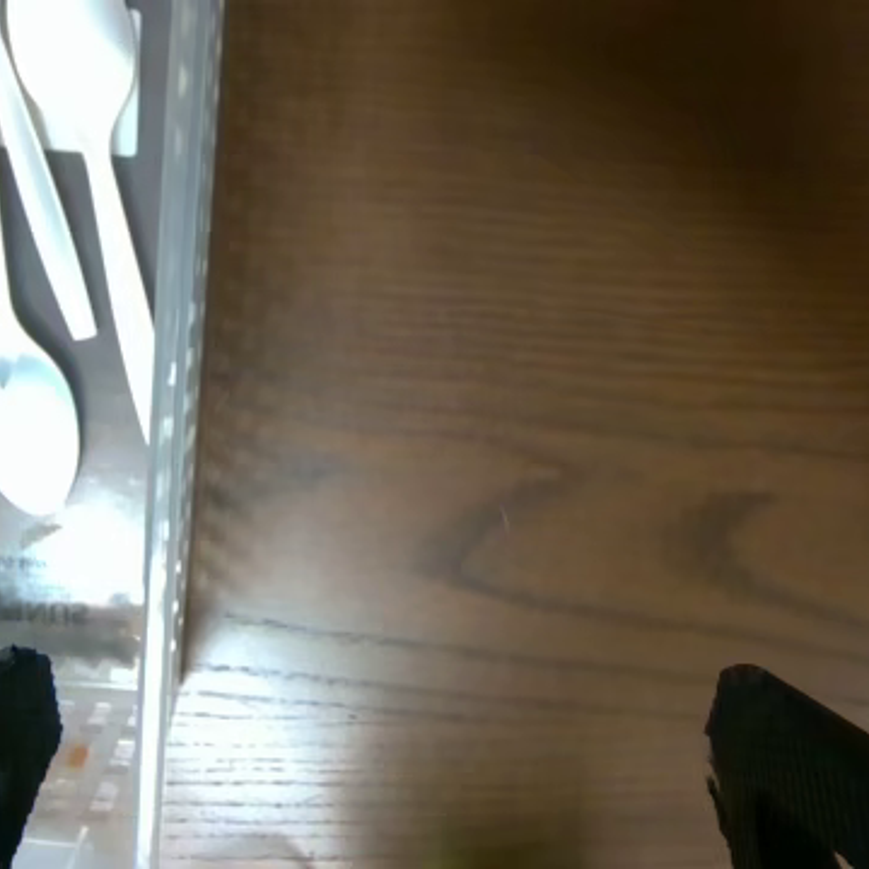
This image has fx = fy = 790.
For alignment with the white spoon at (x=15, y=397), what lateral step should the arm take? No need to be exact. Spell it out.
left: twelve centimetres

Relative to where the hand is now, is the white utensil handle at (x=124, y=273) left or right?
left

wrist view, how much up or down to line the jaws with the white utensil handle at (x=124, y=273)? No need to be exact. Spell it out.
up: one centimetre

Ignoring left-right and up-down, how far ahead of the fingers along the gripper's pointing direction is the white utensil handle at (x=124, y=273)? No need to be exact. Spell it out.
eighteen centimetres

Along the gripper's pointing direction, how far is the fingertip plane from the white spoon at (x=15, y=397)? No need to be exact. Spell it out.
seventeen centimetres

